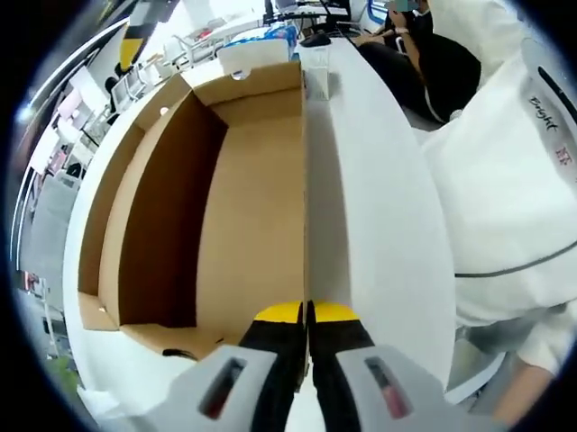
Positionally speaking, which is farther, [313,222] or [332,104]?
[332,104]

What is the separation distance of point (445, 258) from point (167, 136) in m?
0.332

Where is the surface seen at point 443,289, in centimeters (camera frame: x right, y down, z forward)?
(14.6, 7.4, 14.7)

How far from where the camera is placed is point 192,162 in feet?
0.674

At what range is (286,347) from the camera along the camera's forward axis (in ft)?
0.207

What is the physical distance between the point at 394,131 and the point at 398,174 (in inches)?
2.99

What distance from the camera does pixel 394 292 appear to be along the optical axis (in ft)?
0.510

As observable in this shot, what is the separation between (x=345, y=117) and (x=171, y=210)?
258 millimetres

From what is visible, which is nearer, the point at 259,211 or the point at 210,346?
the point at 210,346

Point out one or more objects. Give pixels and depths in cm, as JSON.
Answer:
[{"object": "brown box", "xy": [225, 207], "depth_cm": 20.7}]

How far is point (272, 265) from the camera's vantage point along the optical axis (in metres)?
0.177

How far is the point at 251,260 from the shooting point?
181 millimetres

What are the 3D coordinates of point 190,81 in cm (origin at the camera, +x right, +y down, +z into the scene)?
(-35.6, -43.6, 40.5)

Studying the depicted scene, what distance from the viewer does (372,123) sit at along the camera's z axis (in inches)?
9.24

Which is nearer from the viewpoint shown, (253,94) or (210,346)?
(210,346)

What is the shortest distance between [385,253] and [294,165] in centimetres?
14.0

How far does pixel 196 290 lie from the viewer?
0.570 feet

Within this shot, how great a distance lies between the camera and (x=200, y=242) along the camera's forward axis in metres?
0.194
